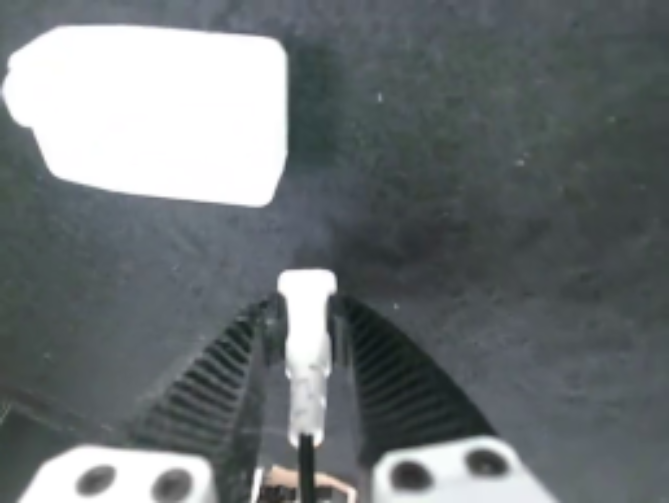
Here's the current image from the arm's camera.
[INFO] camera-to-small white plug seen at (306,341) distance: 12 centimetres.
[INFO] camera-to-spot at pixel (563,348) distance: 15 centimetres.
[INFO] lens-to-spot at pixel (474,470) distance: 8 centimetres.
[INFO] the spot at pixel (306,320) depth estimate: 13 centimetres.
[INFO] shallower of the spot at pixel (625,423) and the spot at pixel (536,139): The spot at pixel (536,139).
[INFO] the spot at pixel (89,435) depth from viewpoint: 23 centimetres.
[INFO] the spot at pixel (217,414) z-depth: 9 centimetres.
